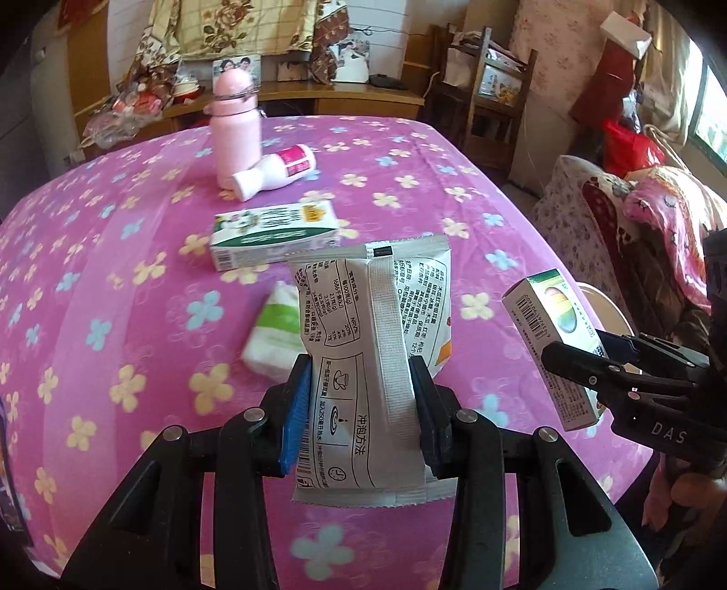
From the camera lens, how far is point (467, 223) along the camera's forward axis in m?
0.35

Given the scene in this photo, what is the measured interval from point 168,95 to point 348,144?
118.0 centimetres

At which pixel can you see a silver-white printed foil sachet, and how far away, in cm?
(369,364), 10.1 cm

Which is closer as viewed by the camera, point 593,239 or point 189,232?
point 189,232

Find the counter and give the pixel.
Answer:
(114,273)

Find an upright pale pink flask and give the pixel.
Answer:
[237, 128]

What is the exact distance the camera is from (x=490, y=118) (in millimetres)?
1230

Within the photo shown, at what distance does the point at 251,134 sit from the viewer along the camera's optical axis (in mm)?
294

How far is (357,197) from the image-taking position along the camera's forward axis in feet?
1.16

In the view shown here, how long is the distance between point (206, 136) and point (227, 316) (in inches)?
20.29

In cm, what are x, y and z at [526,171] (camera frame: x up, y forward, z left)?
(75.5, 135.0, -100.1)

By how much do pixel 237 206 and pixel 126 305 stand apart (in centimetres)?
18.2

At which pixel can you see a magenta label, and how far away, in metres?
(296, 160), 0.327 metres

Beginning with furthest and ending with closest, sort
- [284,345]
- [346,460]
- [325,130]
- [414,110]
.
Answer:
[414,110], [325,130], [284,345], [346,460]

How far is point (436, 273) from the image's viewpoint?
13.2cm

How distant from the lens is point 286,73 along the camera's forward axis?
3.718ft

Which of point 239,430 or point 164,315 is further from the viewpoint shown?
point 164,315

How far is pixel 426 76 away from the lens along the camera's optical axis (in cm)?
127.1

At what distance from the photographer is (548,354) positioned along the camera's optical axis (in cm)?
13.2

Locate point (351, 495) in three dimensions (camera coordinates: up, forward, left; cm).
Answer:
(-7.5, 8.6, 0.3)

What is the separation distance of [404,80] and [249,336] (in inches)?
69.10
